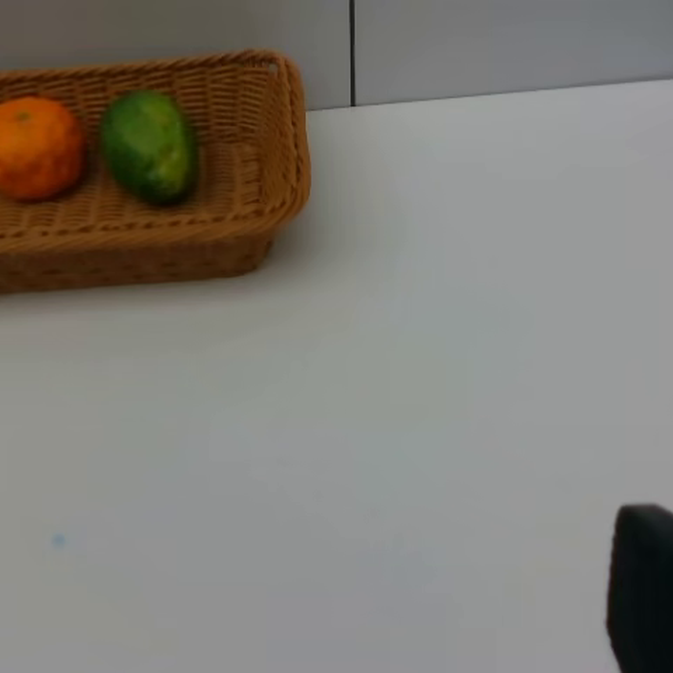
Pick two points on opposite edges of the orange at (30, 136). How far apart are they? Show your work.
Real span ~ 7.0 cm
Edge pixels: (30, 97), (30, 199)
Span in pixels = 199 - 97 = 102 px
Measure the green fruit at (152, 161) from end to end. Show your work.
Real span ~ 8.0 cm
Edge pixels: (138, 91), (161, 204)
Span in pixels = sqrt((161 - 138)**2 + (204 - 91)**2) = 115 px
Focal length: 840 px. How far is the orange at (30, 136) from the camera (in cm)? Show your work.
Depth = focal length * real span / span in pixels = 840 * 7.0 / 102 = 57.6 cm
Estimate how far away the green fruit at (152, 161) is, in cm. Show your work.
Depth = focal length * real span / span in pixels = 840 * 8.0 / 115 = 58.4 cm
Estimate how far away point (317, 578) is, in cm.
38.7
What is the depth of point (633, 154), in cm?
59.2
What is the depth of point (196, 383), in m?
0.48
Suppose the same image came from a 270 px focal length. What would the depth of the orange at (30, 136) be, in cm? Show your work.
Depth = focal length * real span / span in pixels = 270 * 7.0 / 102 = 18.5 cm
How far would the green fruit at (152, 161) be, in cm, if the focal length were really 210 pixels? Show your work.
Depth = focal length * real span / span in pixels = 210 * 8.0 / 115 = 14.6 cm
